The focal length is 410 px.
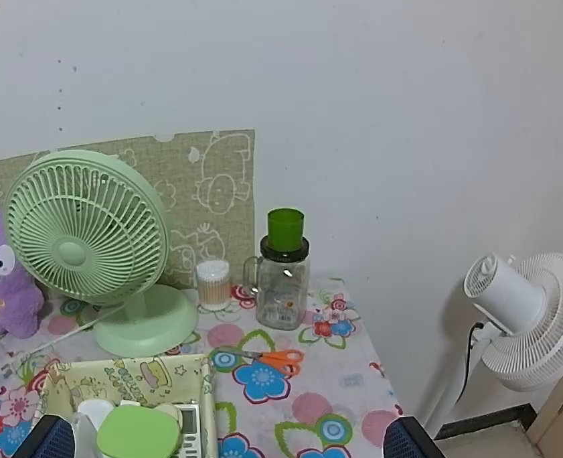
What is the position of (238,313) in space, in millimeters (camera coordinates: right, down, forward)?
(-71, 141, 676)

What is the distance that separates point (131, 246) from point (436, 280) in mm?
664

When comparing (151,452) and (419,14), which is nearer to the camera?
(151,452)

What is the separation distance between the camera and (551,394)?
1118 millimetres

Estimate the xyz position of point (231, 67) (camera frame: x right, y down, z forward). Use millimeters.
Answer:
(-69, -248, 593)

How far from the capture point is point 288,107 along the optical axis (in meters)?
0.64

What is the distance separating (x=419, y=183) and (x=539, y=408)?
42.68 inches

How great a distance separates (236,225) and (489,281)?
0.47 metres

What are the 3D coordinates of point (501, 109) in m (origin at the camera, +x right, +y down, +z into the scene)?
(0.429, -0.248, 0.701)

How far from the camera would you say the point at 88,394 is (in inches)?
17.40

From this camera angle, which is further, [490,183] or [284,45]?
[490,183]

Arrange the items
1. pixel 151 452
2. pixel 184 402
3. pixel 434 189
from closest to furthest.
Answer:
pixel 151 452, pixel 184 402, pixel 434 189

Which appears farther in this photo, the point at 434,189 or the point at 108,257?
the point at 434,189

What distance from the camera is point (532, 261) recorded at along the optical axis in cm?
75.4

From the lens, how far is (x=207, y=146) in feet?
2.11

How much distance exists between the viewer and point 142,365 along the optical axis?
1.446 feet

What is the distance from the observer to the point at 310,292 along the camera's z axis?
0.74 metres

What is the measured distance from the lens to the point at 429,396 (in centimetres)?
105.7

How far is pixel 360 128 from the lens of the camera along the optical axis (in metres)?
0.68

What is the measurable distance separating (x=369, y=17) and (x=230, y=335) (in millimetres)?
558

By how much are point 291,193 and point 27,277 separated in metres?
0.47

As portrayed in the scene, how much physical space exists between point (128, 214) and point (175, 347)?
25.6 centimetres

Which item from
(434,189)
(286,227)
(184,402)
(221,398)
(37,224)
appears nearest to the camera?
(37,224)
